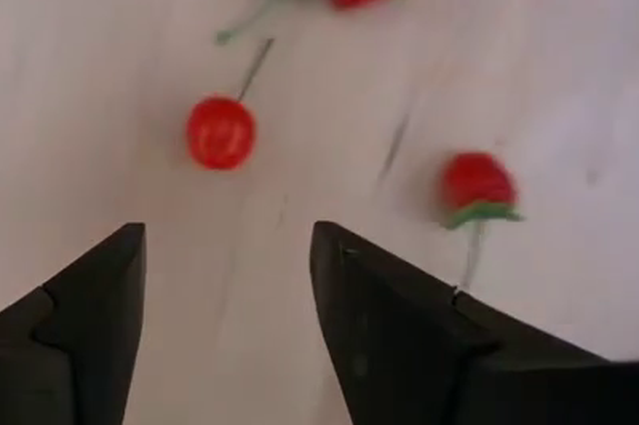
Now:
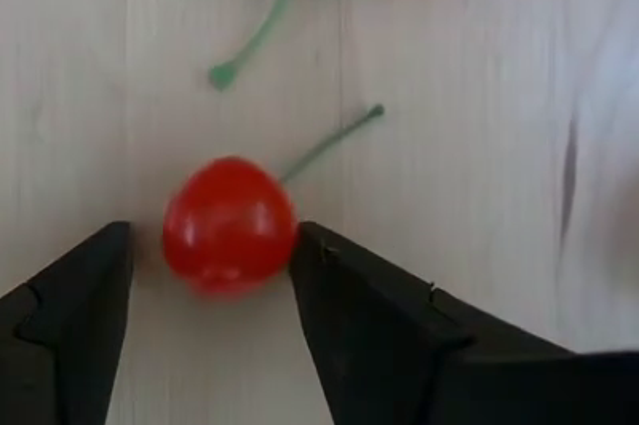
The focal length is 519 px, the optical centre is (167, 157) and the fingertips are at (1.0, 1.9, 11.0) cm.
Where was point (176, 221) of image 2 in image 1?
[194, 126]
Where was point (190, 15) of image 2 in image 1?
out of view
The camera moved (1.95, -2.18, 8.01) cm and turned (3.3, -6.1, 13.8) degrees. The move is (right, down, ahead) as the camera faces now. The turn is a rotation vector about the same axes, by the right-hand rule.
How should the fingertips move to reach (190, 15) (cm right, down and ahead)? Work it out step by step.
In image 1: out of view, so can't triangulate
Depth ≈ 11.2 cm
Right of the camera = (x - centre x) · depth / focal length = (190 - 167) · 11.2 / 519 = 0.5 cm
Down from the camera = (y - centre y) · depth / focal length = (15 - 157) · 11.2 / 519 = -3.1 cm
From the fingertips = (right, down, depth) - fingertips = (0.5, -3.1, 11.2) - (1.0, 1.9, 11.0) = (-0.5, -5.0, 0.2) cm
Would closing now pinch that exact spot? no
